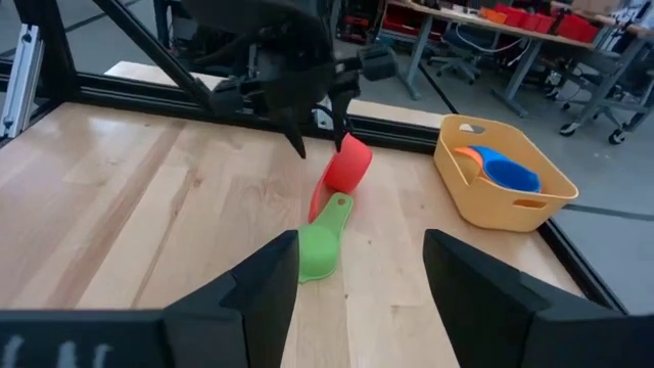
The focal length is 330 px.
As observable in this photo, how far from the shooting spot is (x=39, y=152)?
405mm

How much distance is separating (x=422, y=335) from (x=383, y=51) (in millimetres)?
266

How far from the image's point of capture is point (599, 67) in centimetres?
302.4

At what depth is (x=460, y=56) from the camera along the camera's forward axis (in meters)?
3.917

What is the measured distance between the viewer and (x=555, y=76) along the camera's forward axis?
3.757 m

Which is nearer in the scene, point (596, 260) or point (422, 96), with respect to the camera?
point (596, 260)

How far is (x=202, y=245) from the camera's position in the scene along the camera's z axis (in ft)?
1.129

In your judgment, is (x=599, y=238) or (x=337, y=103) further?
(x=599, y=238)

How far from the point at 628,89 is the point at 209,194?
4.003 metres

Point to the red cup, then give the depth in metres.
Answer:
(349,165), 0.419 metres

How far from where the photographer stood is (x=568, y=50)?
10.653ft

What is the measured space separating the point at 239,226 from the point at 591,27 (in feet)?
12.289

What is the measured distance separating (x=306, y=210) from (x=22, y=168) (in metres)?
0.332

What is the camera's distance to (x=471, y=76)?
3.726m

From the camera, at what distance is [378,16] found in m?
3.897

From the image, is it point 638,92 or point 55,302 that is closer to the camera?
point 55,302

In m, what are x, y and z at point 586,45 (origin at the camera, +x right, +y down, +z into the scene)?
(2.325, -1.274, 2.953)

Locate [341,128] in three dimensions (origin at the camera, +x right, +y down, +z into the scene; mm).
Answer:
(14, -61, 346)
